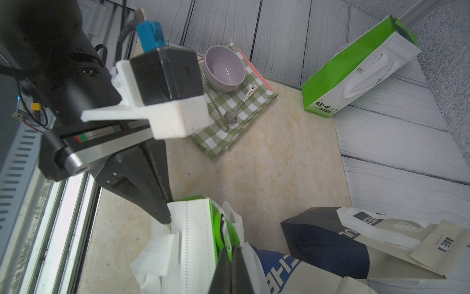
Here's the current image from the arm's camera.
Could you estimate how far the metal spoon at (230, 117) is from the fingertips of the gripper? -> The gap between the jaw tips and the metal spoon at (230, 117) is about 367 millimeters.
